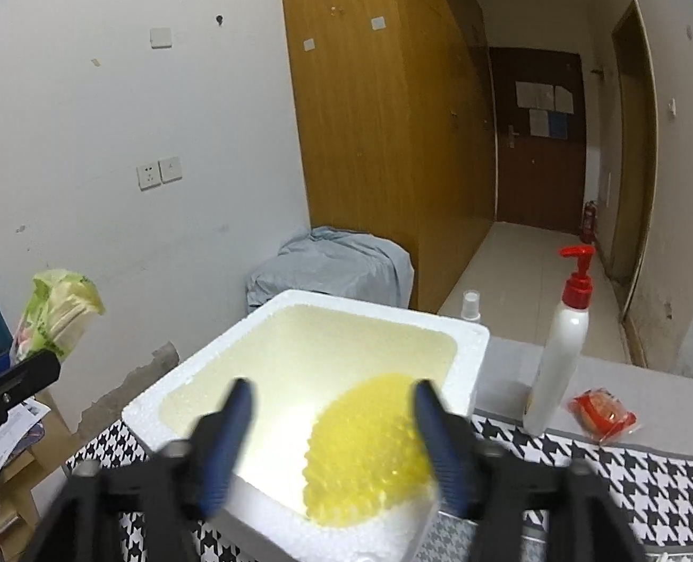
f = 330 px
What's the depth of the point at (230, 263) in this frame in inches?
=> Roughly 51.4 inches.
Compared with the point at (394, 245), is the point at (156, 279) farther from the camera? Answer yes or no.
=> No.
Distance, the point at (140, 208) to the point at (394, 245) in inches?
=> Roughly 40.7 inches.
Compute the depth of the point at (293, 284) in camera coordinates. In inches, please.
=> Roughly 48.8 inches.
Check if the point at (140, 208) is closer to camera than the point at (238, 409). Answer yes or no.
=> No.
Compute the depth of the point at (406, 437) in camera coordinates. In inches, please.
=> Roughly 4.7 inches.
Estimate the distance that separates the point at (156, 279) and the point at (406, 437). In inches, please.
=> Roughly 45.1 inches.
Any idea how far the point at (238, 409) is from the point at (230, 263) in inches?
=> Roughly 51.2 inches.
